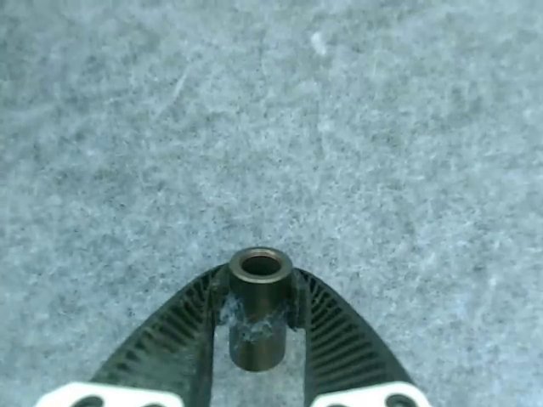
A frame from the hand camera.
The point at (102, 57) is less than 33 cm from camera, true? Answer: yes
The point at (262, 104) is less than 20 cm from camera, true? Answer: yes
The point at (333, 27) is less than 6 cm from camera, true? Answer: no
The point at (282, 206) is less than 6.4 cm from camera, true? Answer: no
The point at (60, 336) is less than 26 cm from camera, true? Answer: yes
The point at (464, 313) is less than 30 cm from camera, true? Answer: yes
